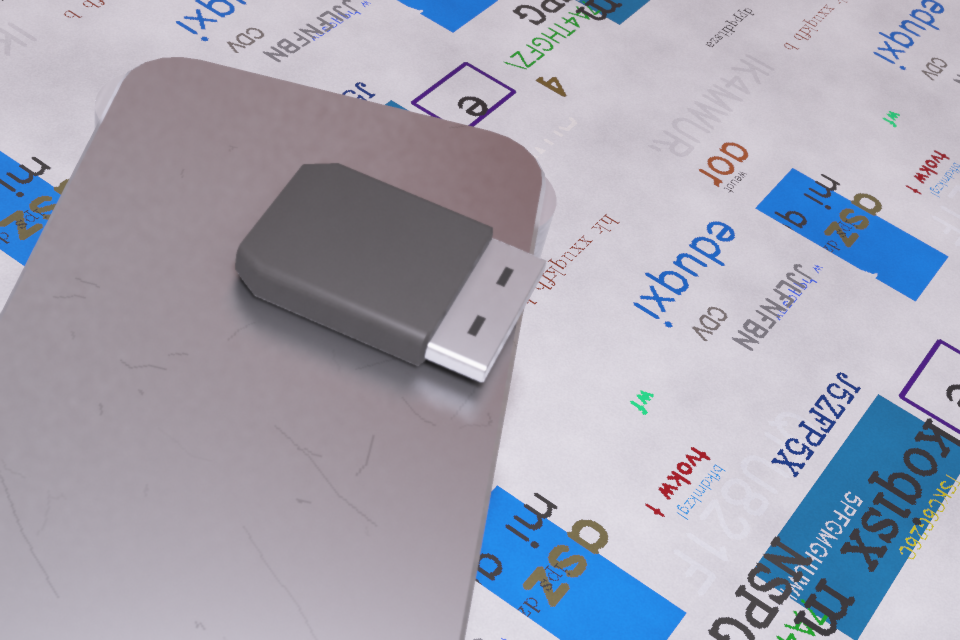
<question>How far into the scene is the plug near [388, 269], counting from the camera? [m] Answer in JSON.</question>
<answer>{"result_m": 0.299}</answer>
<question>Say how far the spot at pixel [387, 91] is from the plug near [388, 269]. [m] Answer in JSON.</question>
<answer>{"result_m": 0.326}</answer>
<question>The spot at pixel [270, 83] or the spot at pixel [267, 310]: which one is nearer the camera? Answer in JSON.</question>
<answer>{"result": "spot at pixel [267, 310]"}</answer>
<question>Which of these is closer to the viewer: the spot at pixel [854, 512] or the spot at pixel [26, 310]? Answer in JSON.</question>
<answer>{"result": "spot at pixel [26, 310]"}</answer>
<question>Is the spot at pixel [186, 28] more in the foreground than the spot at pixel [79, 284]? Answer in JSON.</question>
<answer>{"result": false}</answer>
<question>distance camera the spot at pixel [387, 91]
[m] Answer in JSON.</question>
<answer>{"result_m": 0.615}</answer>
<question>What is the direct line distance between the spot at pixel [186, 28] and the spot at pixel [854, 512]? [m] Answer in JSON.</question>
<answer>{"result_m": 0.312}</answer>
